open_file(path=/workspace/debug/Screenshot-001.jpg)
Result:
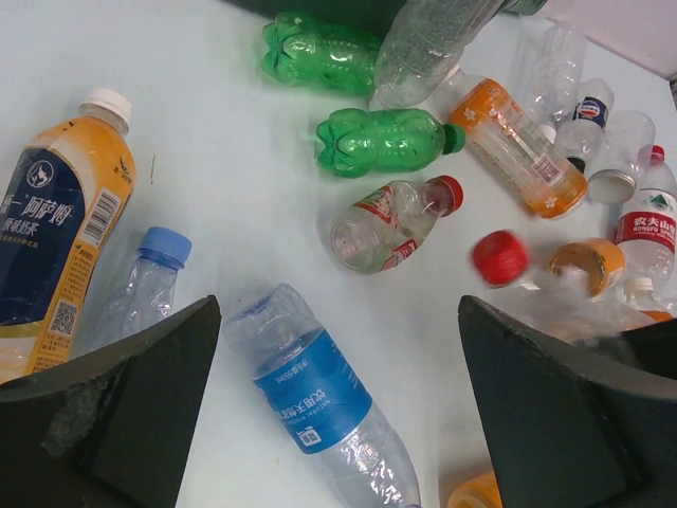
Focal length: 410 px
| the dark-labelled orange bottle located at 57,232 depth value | 23.3cm |
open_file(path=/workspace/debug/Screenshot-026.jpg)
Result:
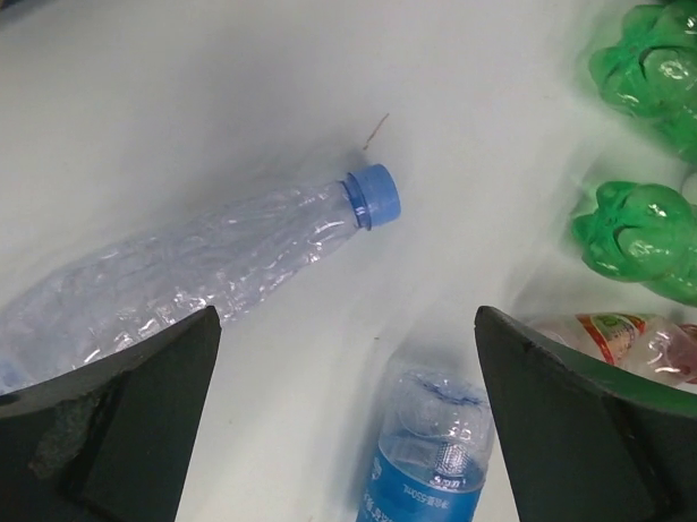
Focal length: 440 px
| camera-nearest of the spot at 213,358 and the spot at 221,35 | The spot at 213,358 |
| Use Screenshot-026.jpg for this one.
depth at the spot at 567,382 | 8.5cm |
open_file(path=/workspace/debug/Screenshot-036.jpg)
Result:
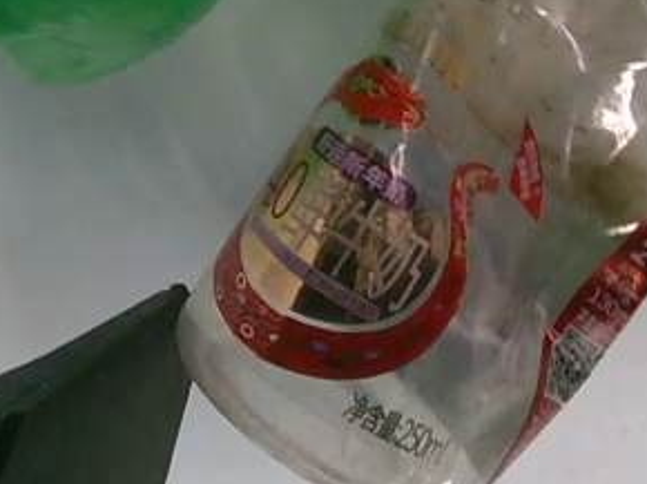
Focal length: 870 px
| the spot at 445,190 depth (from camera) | 11.8cm |
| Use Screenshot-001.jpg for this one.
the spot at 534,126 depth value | 45.3cm |
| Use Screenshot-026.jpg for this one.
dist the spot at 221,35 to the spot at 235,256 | 11.8cm |
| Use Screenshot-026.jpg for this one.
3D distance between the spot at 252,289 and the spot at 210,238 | 3.7cm |
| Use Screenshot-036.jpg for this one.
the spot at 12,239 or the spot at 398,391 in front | The spot at 398,391 |
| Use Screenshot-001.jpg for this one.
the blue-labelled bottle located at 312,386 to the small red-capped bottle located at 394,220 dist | 15.7cm |
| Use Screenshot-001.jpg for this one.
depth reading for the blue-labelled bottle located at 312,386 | 27.2cm |
